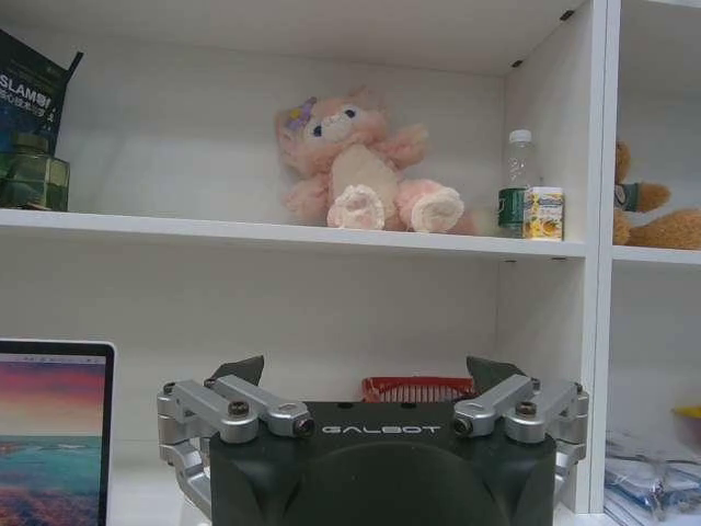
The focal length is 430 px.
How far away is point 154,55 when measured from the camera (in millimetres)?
720

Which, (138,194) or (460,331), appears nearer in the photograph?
(138,194)

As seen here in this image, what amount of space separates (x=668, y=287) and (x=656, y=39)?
1.475ft

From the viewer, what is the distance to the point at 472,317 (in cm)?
77.8

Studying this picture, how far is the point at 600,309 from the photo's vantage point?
21.64 inches

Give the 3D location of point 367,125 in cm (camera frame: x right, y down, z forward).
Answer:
(3.2, -21.7, 66.0)

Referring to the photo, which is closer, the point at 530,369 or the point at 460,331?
the point at 530,369

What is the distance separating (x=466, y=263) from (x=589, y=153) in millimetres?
282

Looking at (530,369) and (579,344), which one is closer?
(579,344)

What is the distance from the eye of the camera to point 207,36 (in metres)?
0.69

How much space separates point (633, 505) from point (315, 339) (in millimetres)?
494

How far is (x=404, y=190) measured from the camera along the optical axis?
61.6 cm

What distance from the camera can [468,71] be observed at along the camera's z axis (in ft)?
2.54

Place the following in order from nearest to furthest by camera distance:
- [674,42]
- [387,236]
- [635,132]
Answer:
[387,236] < [674,42] < [635,132]

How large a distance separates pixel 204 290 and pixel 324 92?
0.40 m

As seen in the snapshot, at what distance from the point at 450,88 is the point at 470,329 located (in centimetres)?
44.0

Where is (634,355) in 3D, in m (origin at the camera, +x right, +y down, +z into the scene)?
(0.552, 0.171, 0.815)

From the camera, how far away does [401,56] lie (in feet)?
2.40

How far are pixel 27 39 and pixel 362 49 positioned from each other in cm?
54.7

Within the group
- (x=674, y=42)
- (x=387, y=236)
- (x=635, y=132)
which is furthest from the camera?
(x=635, y=132)

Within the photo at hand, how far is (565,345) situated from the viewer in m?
0.58

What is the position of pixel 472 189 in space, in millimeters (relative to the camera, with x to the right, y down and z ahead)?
(230, -141, 782)

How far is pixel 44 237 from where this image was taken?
0.64 m
